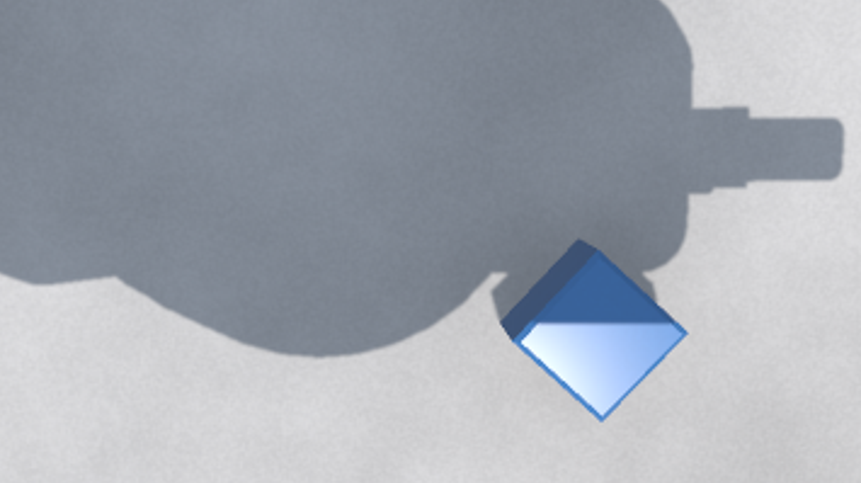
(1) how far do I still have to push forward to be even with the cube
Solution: About 2.5 in.
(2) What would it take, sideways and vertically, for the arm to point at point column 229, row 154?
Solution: Left: 1.1 in, up: 0.3 in.
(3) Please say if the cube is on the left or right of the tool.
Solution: Right.
